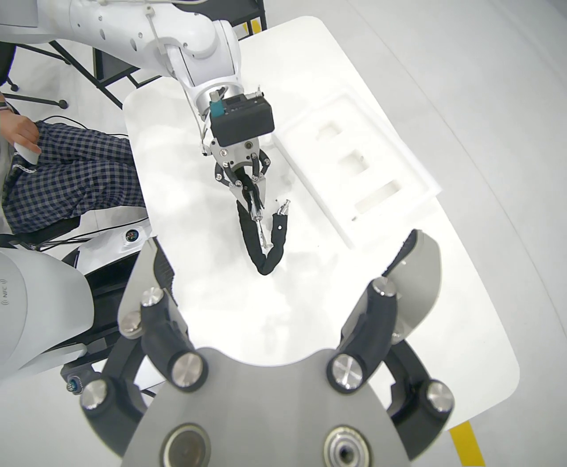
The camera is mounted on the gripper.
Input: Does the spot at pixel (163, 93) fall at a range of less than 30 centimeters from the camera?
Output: nope
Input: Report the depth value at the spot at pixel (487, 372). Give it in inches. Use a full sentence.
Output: The spot at pixel (487, 372) sits 14.1 inches from the camera.
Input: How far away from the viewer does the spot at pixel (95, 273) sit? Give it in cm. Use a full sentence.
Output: The z-distance from the camera to the spot at pixel (95, 273) is 73.9 centimeters.
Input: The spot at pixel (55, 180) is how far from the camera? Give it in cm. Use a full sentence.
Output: The spot at pixel (55, 180) has a depth from the camera of 59.8 centimeters.
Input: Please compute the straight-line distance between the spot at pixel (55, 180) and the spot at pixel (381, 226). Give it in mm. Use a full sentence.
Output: From the spot at pixel (55, 180) to the spot at pixel (381, 226) it is 900 millimeters.
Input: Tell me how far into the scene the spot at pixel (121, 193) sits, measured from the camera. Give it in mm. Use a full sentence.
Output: In camera coordinates, the spot at pixel (121, 193) has a depth of 693 millimeters.
